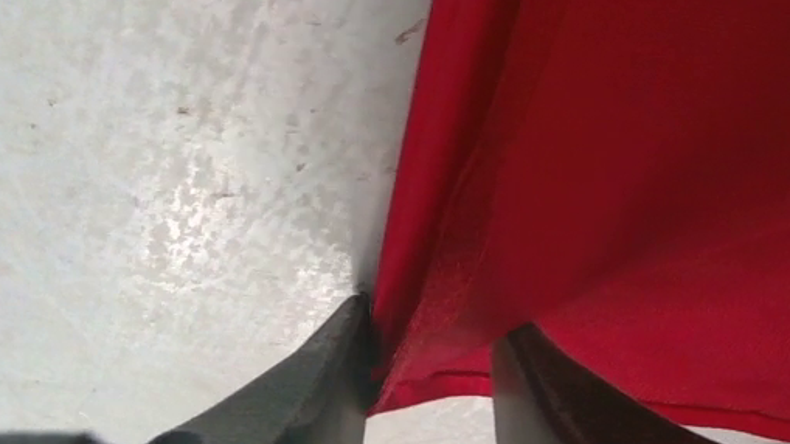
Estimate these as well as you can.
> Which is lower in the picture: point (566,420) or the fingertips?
point (566,420)
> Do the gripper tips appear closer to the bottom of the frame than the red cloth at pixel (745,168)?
yes
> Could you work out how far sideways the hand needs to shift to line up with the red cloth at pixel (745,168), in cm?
right 5.2
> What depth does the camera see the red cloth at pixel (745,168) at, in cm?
11.0
